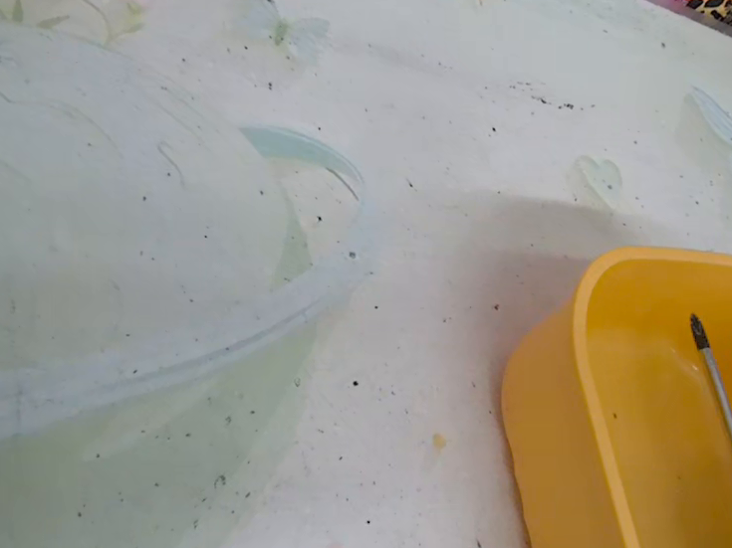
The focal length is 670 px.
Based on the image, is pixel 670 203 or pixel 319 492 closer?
pixel 319 492

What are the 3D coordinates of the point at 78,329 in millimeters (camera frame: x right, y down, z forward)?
(-90, 16, 226)

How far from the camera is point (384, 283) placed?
0.929ft

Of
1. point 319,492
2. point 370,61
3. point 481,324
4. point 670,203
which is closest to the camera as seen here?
point 319,492

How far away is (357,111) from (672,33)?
1.035 feet

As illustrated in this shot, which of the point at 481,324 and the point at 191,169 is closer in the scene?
the point at 191,169

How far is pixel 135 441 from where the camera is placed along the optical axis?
219mm

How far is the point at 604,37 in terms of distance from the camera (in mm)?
445

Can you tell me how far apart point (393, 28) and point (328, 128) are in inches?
3.22

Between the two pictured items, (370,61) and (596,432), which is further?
(370,61)

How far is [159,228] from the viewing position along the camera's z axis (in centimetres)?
25.2

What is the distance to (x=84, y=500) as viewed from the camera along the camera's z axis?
0.207m

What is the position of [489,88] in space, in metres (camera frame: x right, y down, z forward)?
(0.070, -0.097, 0.367)

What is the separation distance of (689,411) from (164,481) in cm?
25.2

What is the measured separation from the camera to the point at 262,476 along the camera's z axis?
0.230m

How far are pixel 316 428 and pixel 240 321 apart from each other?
4.5cm

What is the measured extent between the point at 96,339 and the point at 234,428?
0.051 m

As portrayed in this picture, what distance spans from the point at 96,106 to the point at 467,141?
17.2 cm

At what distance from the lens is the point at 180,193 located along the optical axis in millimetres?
260

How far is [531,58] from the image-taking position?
1.297 feet

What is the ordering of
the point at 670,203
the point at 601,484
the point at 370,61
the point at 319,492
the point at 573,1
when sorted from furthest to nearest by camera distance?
the point at 573,1 → the point at 670,203 → the point at 370,61 → the point at 319,492 → the point at 601,484

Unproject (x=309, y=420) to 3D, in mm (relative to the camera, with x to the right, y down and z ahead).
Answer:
(-19, 49, 245)

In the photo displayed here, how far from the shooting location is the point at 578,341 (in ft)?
0.734
